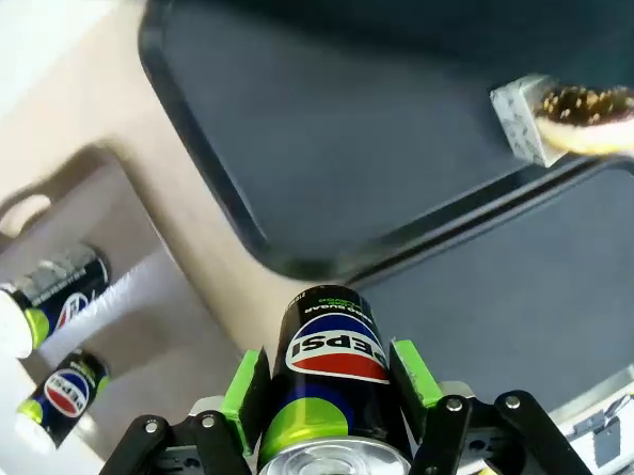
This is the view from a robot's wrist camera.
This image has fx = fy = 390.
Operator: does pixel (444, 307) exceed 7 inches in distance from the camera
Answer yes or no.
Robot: Yes
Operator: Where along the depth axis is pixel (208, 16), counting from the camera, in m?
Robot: 0.239
